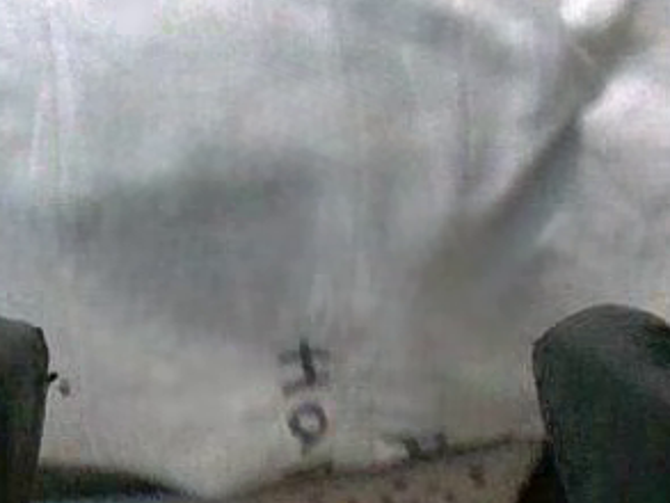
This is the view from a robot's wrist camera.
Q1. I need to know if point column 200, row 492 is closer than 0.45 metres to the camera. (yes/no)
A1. Yes.

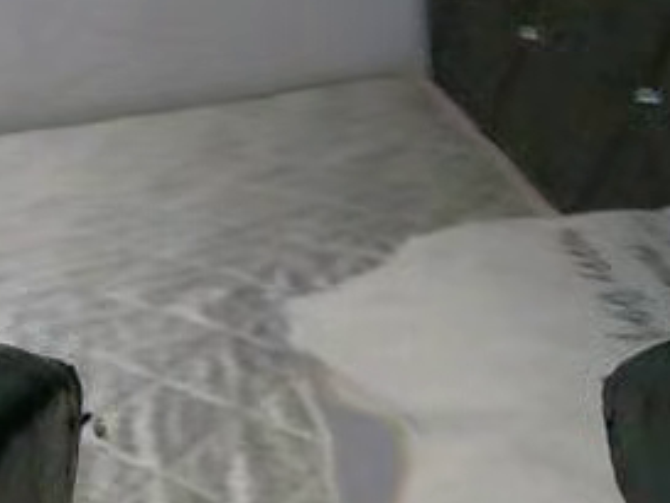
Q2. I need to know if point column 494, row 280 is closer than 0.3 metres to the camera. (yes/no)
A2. No.

